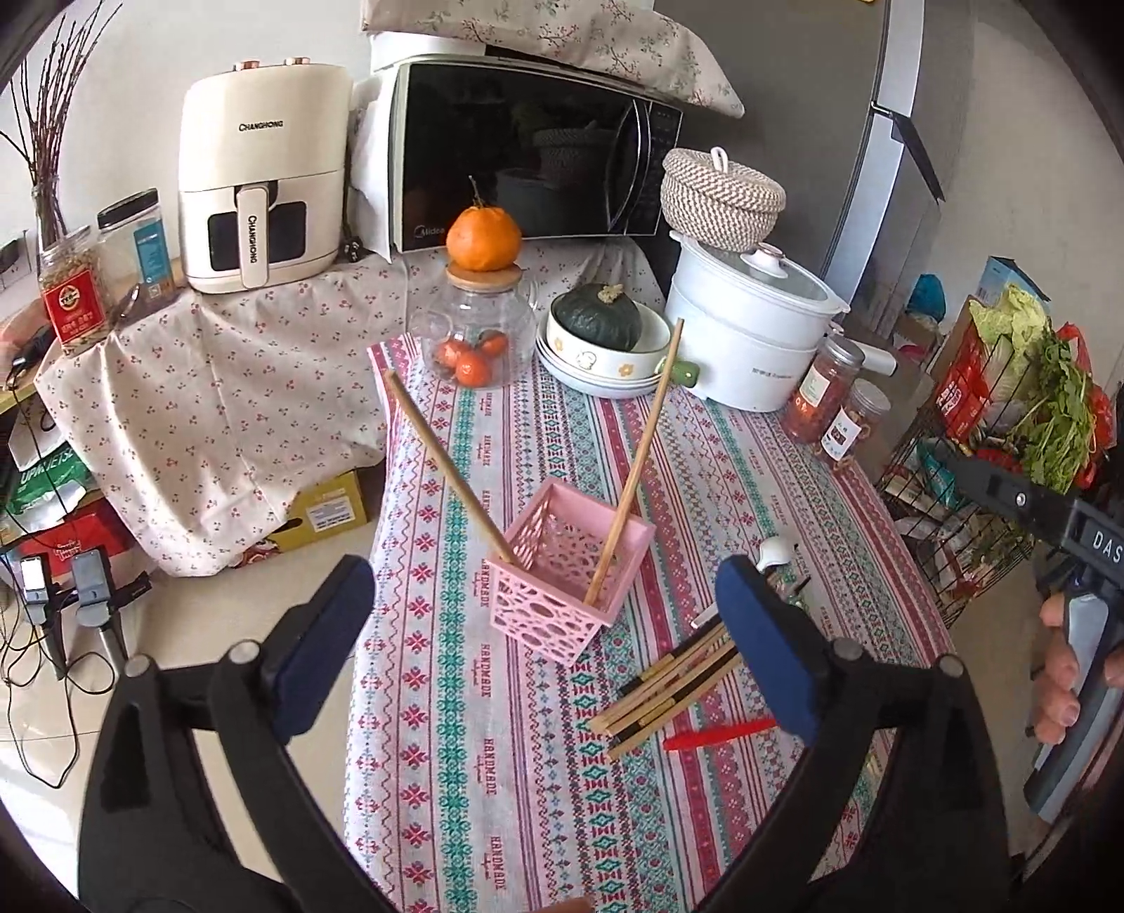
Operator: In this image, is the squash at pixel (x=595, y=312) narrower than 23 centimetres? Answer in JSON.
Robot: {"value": true}
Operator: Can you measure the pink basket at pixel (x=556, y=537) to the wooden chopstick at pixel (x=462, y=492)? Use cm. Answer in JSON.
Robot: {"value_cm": 14.1}
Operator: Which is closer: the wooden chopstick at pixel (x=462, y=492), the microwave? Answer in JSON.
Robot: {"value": "wooden chopstick"}
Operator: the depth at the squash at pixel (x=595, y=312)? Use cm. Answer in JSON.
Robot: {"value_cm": 45.3}
